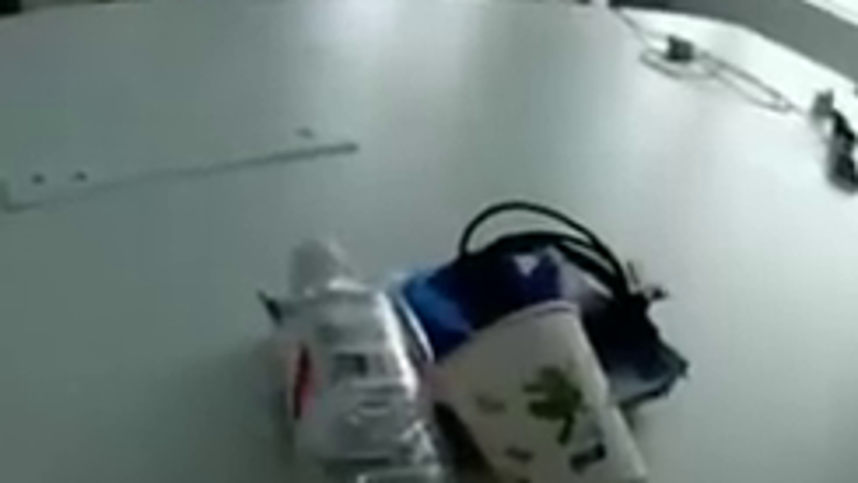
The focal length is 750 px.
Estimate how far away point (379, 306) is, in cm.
32.8
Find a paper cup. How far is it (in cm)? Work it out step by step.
Location: (530, 393)
Edge pixels: (482, 448), (608, 385)
Size in pixels = √((608 − 482)² + (448 − 385)²) = 141 px
True size ≈ 5.6 cm
Distance = focal length × true size / size in pixels = 750 × 5.6 / 141 = 29.8 cm
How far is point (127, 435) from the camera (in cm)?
31.3
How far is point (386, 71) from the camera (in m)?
0.79
